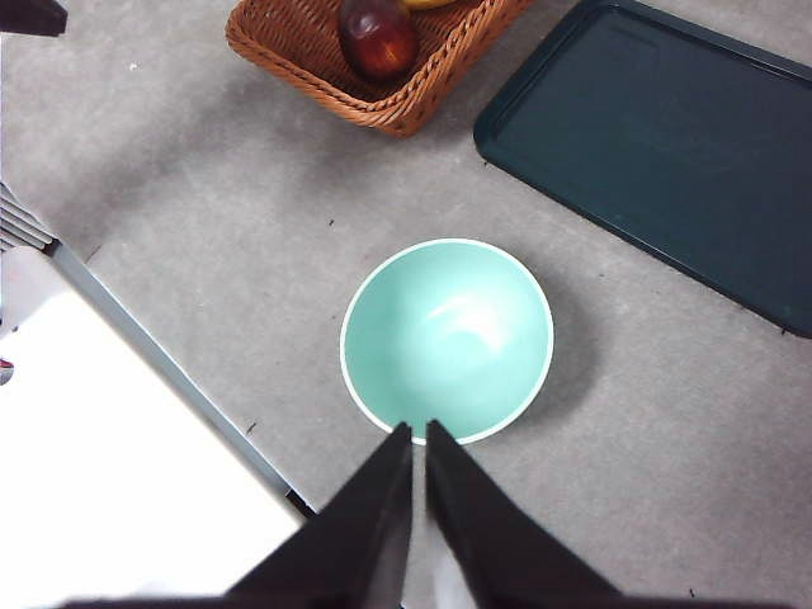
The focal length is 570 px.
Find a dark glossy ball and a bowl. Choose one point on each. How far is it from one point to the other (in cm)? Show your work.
Dark glossy ball: at (378, 36), depth ≈ 41.1 cm
Bowl: at (447, 335), depth ≈ 37.2 cm
Difference in the image plane ≈ 21.7 cm
Depth difference = 41.1 - 37.2 = 3.9 cm
Distance = √(difference in the image plane² + depth difference²) = √(21.7² + 3.9²) = 22.0 cm
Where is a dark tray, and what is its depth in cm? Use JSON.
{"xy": [660, 141], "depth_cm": 38.1}
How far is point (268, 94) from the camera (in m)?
0.497
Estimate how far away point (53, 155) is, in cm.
53.8
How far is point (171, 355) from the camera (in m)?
0.421
